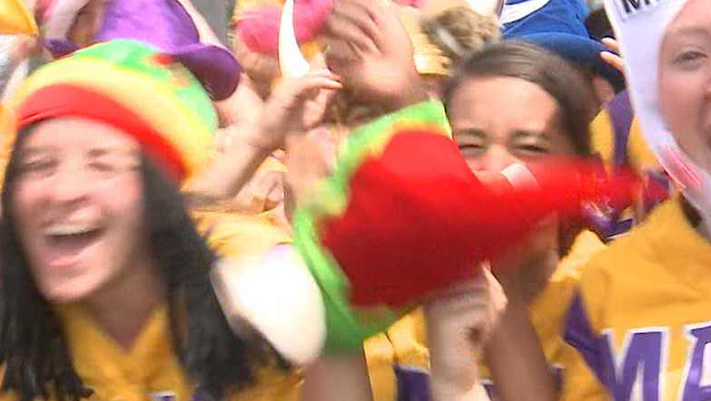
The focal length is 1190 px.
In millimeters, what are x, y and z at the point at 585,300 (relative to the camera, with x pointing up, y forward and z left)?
(-141, 1655, -323)

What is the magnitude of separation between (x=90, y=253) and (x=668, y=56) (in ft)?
3.06

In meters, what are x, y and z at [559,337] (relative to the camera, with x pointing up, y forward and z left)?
(-0.21, 1.84, -0.32)

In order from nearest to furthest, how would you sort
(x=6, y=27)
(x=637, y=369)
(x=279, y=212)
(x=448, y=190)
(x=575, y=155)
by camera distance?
(x=448, y=190) < (x=637, y=369) < (x=575, y=155) < (x=279, y=212) < (x=6, y=27)

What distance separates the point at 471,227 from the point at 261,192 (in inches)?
49.1

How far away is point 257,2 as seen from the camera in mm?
3012

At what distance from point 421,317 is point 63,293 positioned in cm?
56

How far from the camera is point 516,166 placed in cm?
155

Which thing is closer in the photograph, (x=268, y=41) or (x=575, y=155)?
(x=575, y=155)

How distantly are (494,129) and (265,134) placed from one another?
53cm

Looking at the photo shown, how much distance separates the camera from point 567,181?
57.6 inches

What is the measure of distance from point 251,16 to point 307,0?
0.57 meters

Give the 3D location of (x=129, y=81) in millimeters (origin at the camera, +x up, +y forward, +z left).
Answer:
(197, 1992, 373)

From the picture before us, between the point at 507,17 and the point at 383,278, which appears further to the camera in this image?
the point at 507,17

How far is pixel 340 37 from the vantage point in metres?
1.65

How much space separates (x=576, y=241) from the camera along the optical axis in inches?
77.9

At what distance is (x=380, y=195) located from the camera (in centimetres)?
132

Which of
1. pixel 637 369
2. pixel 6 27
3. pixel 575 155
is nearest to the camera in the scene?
pixel 637 369

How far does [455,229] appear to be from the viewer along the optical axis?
1319 millimetres

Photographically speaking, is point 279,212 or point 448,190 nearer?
point 448,190

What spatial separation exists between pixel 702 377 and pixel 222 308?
2.41 feet

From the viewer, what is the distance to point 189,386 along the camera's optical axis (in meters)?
1.91

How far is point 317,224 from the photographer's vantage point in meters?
1.42
